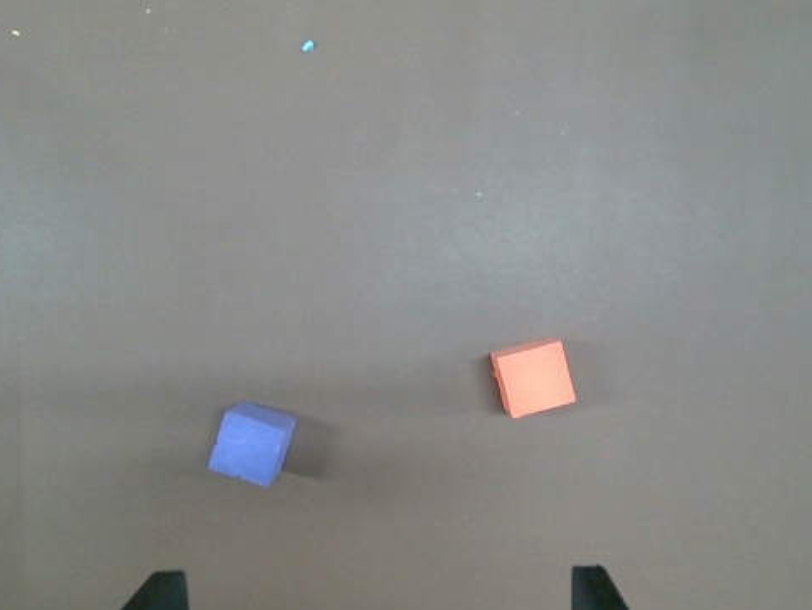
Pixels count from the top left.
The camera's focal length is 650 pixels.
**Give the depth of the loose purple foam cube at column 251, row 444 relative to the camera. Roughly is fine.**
About 24in.

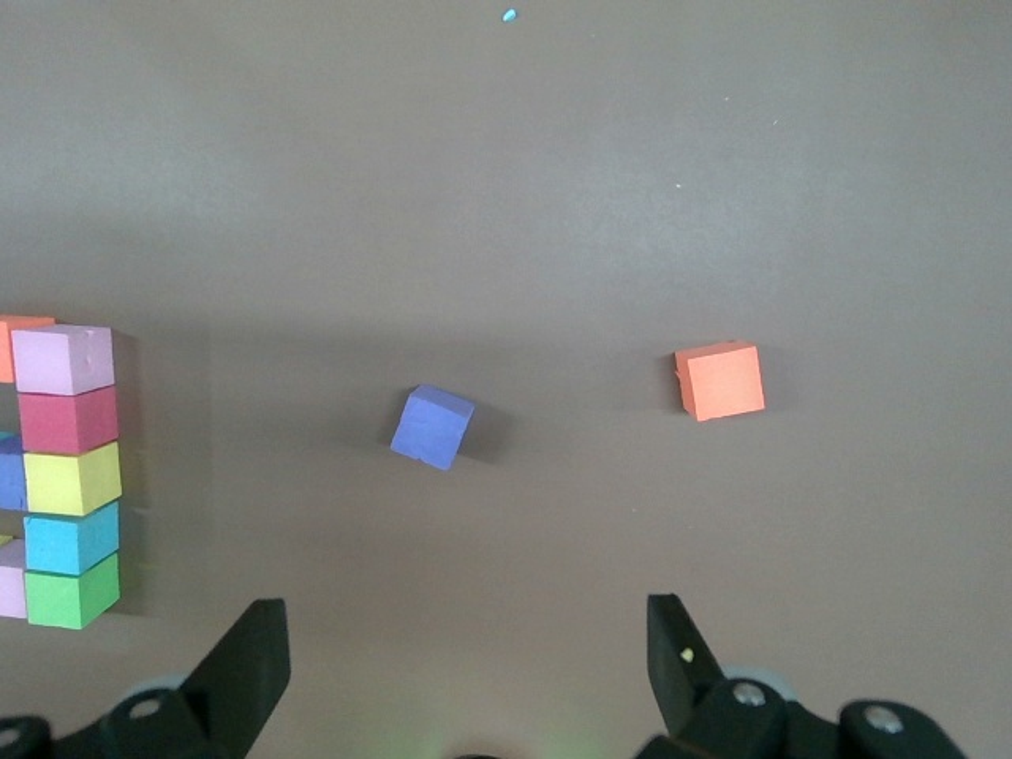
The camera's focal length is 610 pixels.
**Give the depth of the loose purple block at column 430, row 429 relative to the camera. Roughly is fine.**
About 23in.

